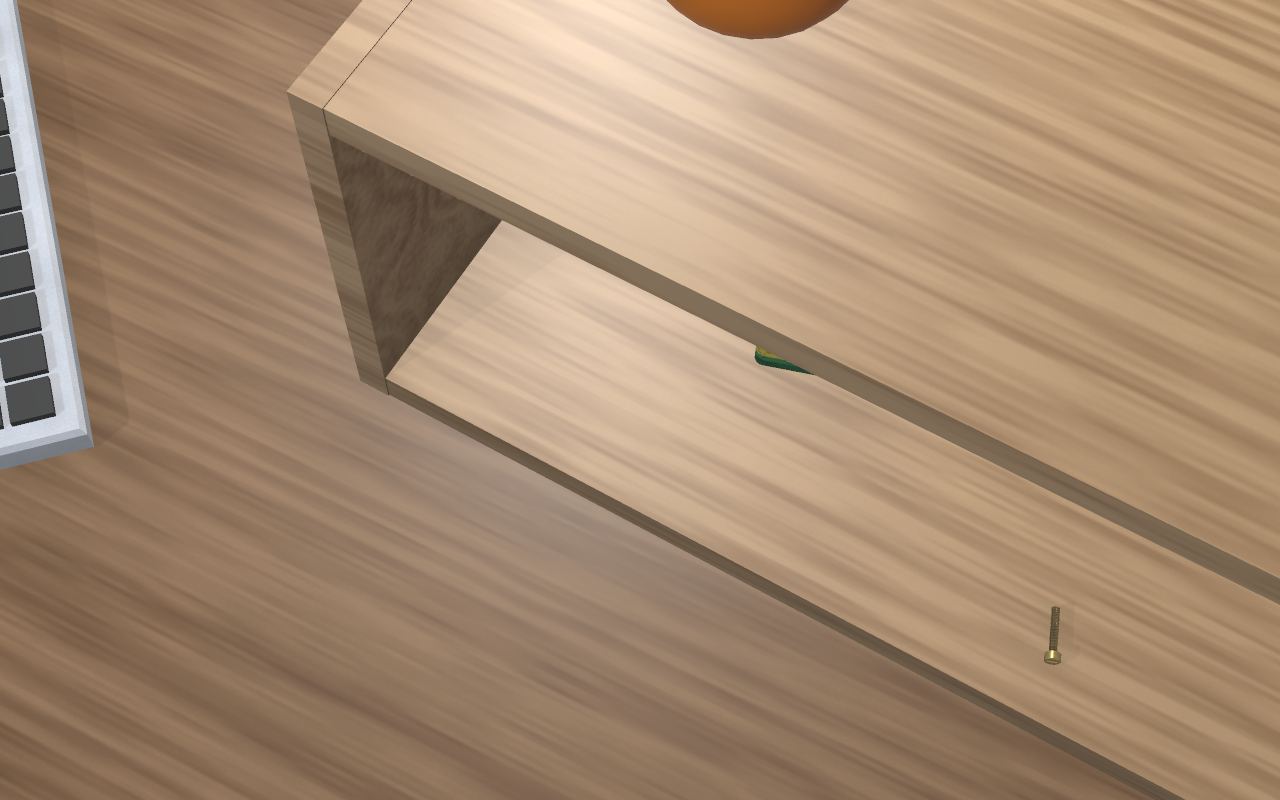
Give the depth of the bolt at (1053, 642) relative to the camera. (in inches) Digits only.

25.6

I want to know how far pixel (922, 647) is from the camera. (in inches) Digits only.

25.7

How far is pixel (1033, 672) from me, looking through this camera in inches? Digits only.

25.5

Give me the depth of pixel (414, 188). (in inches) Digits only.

25.4

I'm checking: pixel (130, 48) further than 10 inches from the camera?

Yep.

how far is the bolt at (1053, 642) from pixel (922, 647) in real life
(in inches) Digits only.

1.8

